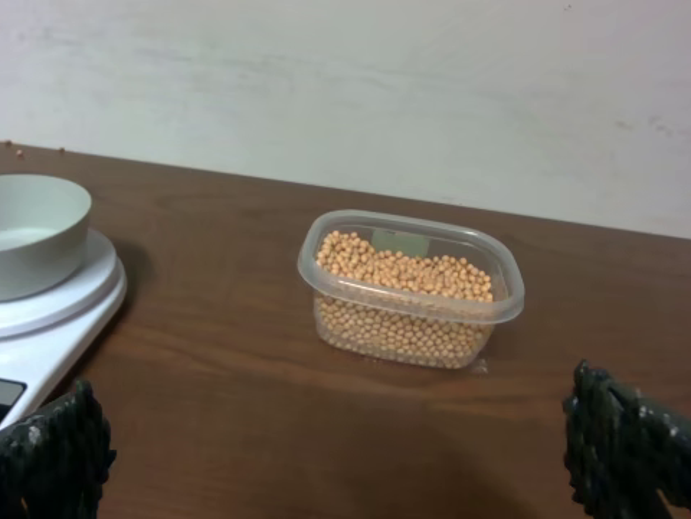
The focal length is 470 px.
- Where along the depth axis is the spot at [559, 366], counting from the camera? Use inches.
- Approx. 14.5 in
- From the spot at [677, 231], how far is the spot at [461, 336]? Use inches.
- Approx. 18.6 in
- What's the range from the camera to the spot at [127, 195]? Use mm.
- Approx. 529 mm
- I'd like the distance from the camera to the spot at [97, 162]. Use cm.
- Approx. 59.9 cm
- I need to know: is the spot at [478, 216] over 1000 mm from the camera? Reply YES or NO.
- NO
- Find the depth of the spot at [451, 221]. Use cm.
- Approx. 57.3 cm
